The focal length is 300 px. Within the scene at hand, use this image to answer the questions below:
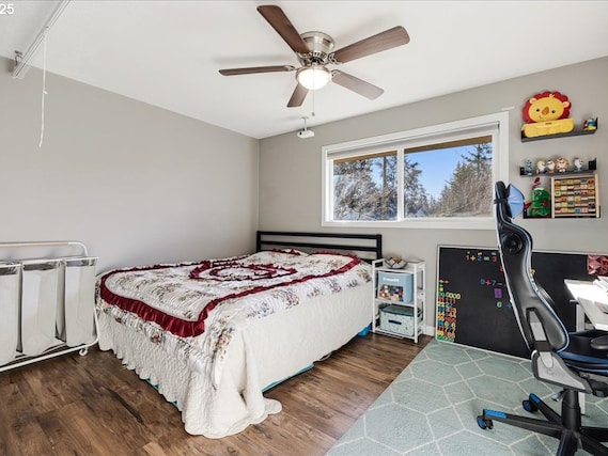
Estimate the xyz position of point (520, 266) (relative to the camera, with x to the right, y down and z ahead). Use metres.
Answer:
(1.08, 0.19, 1.49)

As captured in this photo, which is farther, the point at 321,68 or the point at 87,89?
the point at 87,89

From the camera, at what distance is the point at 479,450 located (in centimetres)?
159

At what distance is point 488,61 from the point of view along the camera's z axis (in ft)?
8.06

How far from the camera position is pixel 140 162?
3382mm

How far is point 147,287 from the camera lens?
234cm

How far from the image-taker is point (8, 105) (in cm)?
256

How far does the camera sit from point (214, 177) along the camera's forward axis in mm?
4132

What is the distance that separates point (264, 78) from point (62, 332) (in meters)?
2.89

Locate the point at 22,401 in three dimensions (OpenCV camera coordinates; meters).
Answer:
(-1.87, 1.15, 2.02)

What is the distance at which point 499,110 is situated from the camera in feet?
9.14

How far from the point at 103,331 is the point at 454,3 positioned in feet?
12.4

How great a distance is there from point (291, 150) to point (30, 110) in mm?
2804

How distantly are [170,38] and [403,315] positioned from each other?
3.18m

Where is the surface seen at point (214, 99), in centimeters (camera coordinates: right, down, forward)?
(-98, -140, 330)

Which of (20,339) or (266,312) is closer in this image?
(266,312)

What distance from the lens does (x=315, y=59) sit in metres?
2.09

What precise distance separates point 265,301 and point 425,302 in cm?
199

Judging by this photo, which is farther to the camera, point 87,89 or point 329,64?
point 87,89

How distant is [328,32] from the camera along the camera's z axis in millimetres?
2099

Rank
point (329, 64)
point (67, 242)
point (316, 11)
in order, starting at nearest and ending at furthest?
point (316, 11)
point (329, 64)
point (67, 242)

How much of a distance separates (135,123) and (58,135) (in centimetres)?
72

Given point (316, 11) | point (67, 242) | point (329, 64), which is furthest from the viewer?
point (67, 242)
